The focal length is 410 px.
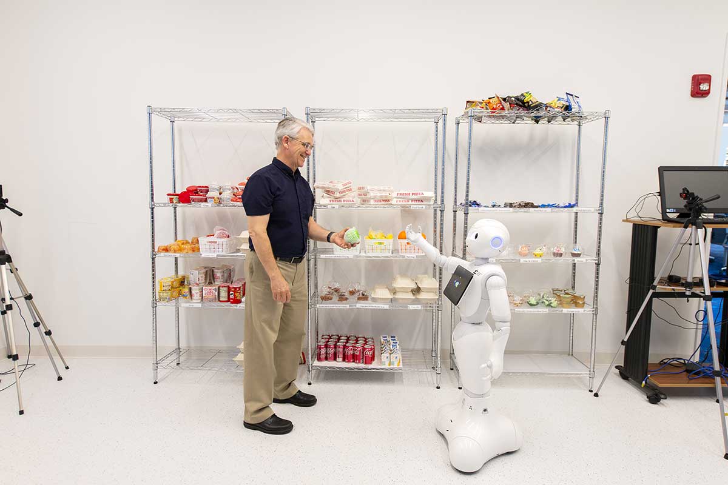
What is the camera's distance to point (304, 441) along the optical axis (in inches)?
101

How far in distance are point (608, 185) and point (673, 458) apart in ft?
7.21

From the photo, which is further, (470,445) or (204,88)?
(204,88)

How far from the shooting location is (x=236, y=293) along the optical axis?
336 centimetres

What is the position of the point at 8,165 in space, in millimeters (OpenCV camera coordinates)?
(-3258, -709, 3736)

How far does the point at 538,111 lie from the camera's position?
3104 millimetres

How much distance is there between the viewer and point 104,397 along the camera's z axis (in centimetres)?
310

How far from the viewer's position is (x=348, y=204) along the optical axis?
10.3 feet

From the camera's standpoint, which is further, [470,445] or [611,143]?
[611,143]

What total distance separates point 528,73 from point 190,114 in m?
2.96

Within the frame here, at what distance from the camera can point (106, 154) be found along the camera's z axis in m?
3.73

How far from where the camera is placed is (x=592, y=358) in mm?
3266

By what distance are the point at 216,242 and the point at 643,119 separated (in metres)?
3.82

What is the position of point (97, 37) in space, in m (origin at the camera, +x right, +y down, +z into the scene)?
(-2.38, -1.82, 3.63)

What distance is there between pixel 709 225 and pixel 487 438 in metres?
2.26

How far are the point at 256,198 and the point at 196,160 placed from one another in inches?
64.7

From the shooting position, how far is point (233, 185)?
3674 mm

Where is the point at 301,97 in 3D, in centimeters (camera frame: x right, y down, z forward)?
(-56, -130, 364)

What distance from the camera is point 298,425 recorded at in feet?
8.98

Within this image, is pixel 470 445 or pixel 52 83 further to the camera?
pixel 52 83

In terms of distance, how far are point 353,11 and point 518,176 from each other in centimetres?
206
